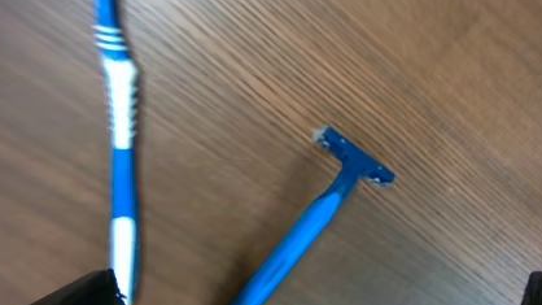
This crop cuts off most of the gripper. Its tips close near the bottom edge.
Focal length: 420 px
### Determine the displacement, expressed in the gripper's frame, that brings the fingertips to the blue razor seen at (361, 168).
18 mm right / 23 mm down / 98 mm forward

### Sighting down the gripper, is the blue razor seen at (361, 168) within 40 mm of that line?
Yes

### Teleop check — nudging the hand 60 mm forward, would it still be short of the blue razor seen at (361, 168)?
Yes

